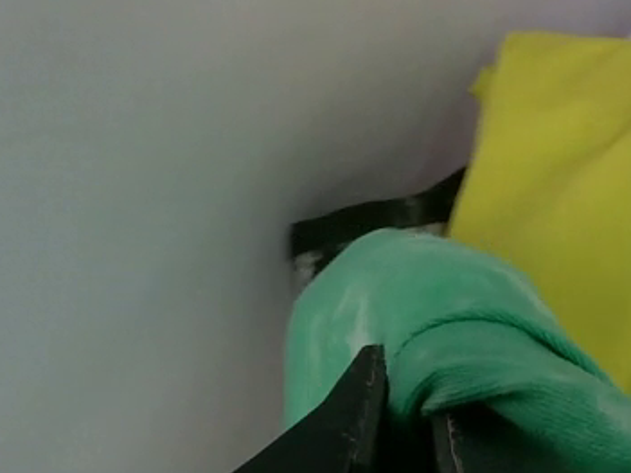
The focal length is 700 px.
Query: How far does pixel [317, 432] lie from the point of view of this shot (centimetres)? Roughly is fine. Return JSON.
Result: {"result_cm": 10}
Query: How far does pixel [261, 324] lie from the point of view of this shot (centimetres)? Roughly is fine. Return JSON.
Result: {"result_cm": 40}
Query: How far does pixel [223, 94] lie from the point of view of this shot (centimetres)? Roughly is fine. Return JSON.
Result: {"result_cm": 28}
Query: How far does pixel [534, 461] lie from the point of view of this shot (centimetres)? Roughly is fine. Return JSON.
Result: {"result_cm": 8}
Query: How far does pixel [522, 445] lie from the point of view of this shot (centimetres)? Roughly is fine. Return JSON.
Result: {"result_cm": 9}
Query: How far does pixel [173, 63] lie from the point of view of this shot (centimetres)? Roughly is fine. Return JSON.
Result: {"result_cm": 26}
